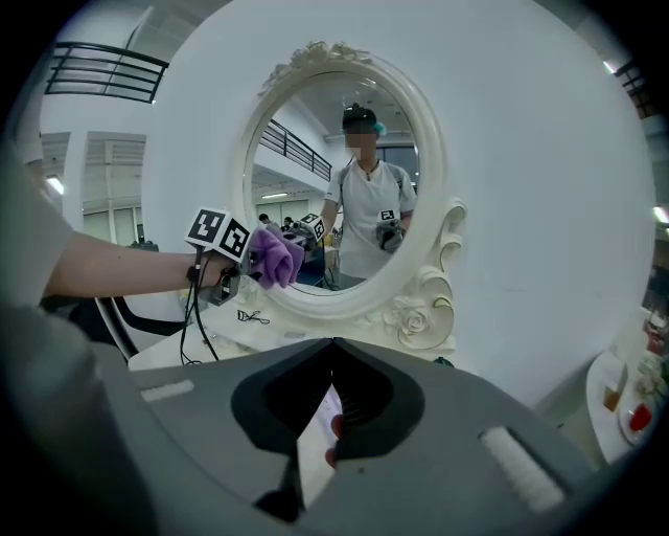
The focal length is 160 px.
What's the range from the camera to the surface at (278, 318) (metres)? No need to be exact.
0.43
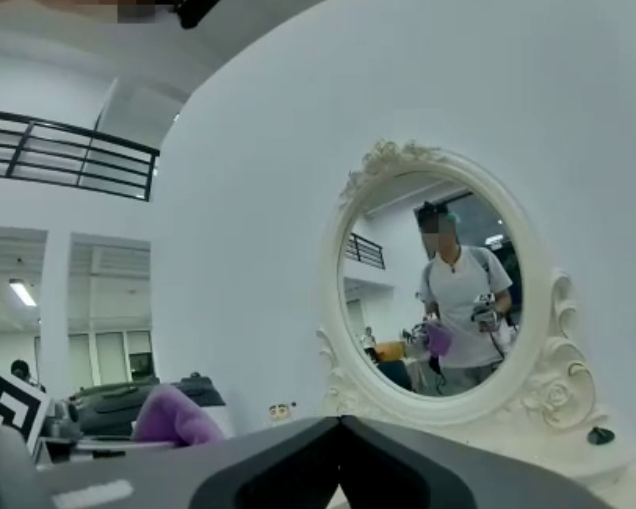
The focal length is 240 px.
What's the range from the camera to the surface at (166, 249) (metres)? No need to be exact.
1.63
